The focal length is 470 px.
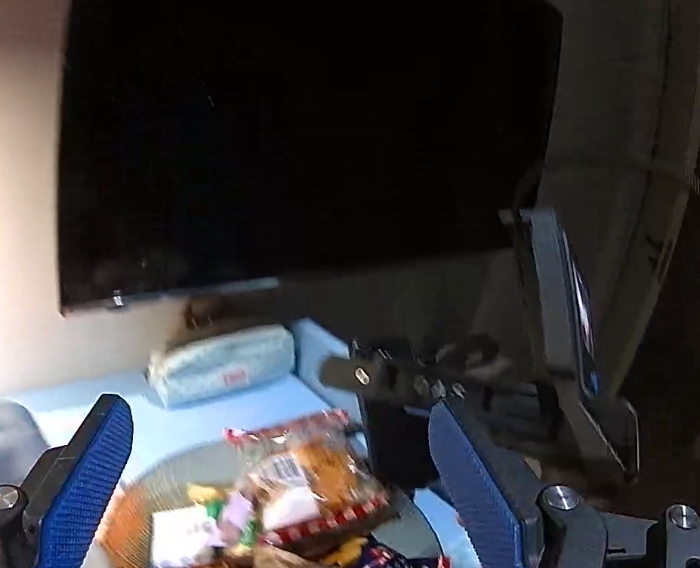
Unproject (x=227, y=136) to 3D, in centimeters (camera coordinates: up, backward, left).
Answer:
(14.9, -44.1, 12.0)

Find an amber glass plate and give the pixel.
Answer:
[166, 471]

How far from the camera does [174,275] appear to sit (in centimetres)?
46.1

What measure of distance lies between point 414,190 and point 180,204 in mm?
369

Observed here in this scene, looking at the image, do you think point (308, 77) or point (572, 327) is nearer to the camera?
point (572, 327)

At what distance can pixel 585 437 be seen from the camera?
164mm

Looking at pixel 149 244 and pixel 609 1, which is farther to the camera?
pixel 609 1

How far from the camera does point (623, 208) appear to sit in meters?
1.508

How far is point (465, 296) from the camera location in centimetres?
112.4

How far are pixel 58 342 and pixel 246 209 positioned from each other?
292mm

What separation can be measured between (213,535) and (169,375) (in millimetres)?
251

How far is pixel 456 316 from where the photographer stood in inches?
44.58

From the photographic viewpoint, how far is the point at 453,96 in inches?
26.24

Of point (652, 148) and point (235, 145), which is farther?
point (652, 148)

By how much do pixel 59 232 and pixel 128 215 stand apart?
7.0 cm

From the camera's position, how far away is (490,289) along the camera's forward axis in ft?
3.830

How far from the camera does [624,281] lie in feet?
4.878

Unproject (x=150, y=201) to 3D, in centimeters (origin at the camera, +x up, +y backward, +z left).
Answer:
(8.0, -40.9, 18.8)
